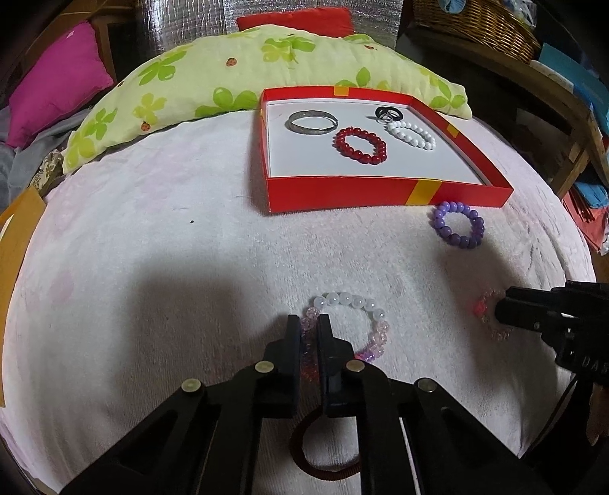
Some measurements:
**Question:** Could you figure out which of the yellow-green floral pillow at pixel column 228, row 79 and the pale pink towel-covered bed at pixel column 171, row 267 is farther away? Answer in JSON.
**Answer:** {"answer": "yellow-green floral pillow"}

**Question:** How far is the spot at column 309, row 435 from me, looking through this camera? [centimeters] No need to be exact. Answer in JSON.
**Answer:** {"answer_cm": 10}

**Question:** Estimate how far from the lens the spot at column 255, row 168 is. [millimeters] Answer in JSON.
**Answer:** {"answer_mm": 212}

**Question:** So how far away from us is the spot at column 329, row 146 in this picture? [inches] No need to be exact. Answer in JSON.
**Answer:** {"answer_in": 9}

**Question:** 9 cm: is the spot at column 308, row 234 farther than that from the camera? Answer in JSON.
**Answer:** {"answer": true}

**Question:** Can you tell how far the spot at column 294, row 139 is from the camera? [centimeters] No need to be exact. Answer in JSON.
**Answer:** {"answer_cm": 23}

